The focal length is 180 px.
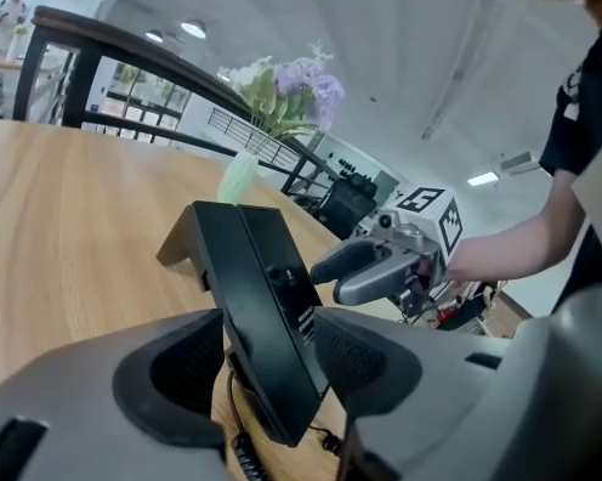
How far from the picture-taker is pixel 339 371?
7.6cm

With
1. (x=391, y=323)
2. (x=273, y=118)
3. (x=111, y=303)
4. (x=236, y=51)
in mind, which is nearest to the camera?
(x=391, y=323)

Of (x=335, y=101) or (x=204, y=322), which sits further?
(x=335, y=101)

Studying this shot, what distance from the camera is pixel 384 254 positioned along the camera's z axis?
0.715 feet

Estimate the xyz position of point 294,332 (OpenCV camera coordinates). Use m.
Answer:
(-0.004, 0.074, 0.143)

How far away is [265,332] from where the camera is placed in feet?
0.400

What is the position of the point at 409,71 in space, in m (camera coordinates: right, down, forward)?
(2.183, -3.037, 2.414)

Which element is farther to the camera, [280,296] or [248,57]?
[248,57]

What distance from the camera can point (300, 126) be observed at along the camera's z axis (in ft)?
0.861

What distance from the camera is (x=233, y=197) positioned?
0.342 meters

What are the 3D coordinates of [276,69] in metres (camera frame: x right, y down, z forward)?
(-0.029, -0.263, 0.213)

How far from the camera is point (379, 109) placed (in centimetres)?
426.7

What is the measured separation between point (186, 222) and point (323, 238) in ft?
1.660

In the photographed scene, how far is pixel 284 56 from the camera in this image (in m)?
3.417

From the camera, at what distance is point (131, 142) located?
304mm

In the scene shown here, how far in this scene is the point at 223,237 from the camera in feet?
0.417

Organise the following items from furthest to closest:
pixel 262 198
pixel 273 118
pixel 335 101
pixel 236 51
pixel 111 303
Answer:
pixel 236 51, pixel 262 198, pixel 273 118, pixel 335 101, pixel 111 303

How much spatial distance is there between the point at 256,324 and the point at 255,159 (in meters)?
0.303

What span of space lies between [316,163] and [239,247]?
161.3cm

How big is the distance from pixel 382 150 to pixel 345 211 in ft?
14.052

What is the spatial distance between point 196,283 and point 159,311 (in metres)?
0.053

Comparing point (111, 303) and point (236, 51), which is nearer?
point (111, 303)

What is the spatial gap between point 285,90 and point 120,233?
11.80 inches
